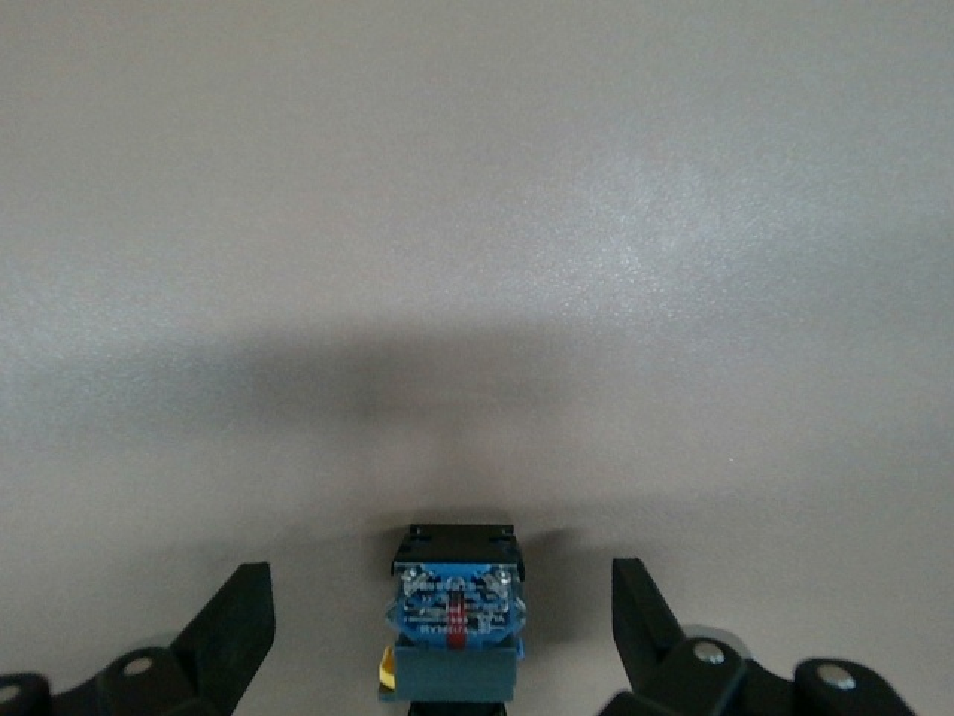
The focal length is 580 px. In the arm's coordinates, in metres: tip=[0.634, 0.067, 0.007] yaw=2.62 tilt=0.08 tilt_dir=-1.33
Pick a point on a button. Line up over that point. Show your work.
Button: pixel (455, 609)
Where the gripper would land: (442, 570)
Offset right in the picture ≈ 0.005 m
Offset up in the picture ≈ -0.003 m
Picture right, in the arm's axes = (cos(yaw), sin(yaw)) = (cos(2.62), sin(2.62)) = (-0.867, 0.498)
Picture up, in the arm's axes = (-sin(yaw), cos(yaw)) = (-0.498, -0.867)
Move = offset right × picture right + offset up × picture up = 0.005 × (-0.867, 0.498) + (-0.003) × (-0.498, -0.867) = (-0.003, 0.005) m
New position = tip + move = (0.634, 0.067) + (-0.003, 0.005) = (0.631, 0.072) m
Distance to move = √((-0.003)² + 0.005²) = 0.006 m
Already lined up (within 0.02 m)? 0.006 < 0.02, so yes
